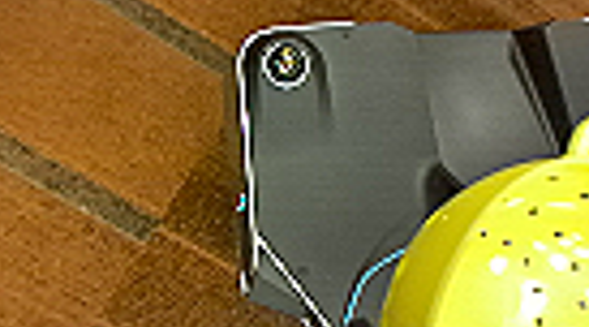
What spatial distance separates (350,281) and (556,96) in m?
0.39

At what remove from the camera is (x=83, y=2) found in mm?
725

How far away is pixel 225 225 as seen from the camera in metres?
0.71

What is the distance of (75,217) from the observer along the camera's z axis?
2.236 feet

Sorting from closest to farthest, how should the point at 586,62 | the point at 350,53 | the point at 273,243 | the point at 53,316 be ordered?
the point at 273,243, the point at 350,53, the point at 586,62, the point at 53,316

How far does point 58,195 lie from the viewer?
2.239 feet

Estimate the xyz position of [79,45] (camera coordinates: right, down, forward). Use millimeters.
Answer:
(-381, -210, 715)

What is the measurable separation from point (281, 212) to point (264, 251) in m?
0.05

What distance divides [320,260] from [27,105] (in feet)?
1.94

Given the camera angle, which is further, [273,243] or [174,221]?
[174,221]

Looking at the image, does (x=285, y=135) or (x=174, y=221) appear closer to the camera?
(x=285, y=135)

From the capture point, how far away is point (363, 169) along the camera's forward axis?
0.46 meters

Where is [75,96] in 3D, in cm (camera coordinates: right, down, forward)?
(-38.3, -11.7, 70.4)

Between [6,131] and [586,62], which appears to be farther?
[6,131]

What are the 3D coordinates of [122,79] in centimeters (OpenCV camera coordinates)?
(-30.7, -15.0, 71.6)

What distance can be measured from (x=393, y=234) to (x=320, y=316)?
124mm

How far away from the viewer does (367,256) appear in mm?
430

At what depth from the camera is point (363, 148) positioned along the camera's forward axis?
1.515 ft

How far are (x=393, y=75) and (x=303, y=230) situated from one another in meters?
0.22

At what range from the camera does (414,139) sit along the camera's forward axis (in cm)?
47.3

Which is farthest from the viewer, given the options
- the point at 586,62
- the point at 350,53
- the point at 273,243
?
the point at 586,62

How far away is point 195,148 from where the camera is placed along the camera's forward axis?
2.350 ft

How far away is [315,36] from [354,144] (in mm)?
139
